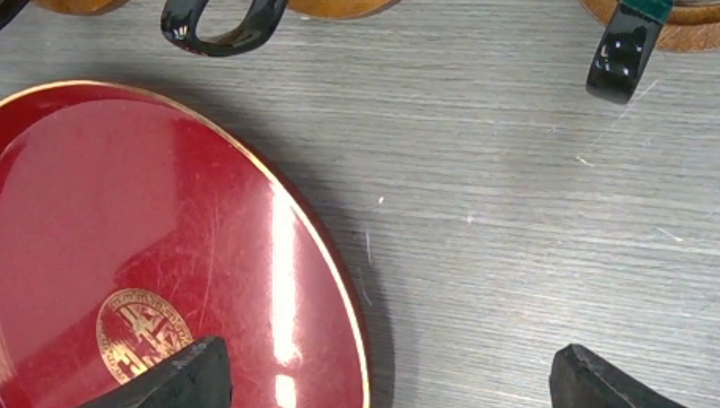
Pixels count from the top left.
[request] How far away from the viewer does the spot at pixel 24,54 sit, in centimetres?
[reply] 39.8 cm
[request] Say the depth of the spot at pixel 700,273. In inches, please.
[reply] 11.0 in
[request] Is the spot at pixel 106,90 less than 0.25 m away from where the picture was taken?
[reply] Nope
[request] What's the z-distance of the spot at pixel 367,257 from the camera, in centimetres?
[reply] 33.9 cm
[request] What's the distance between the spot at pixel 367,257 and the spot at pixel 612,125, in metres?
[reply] 0.130 m
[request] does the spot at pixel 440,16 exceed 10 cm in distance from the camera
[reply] Yep
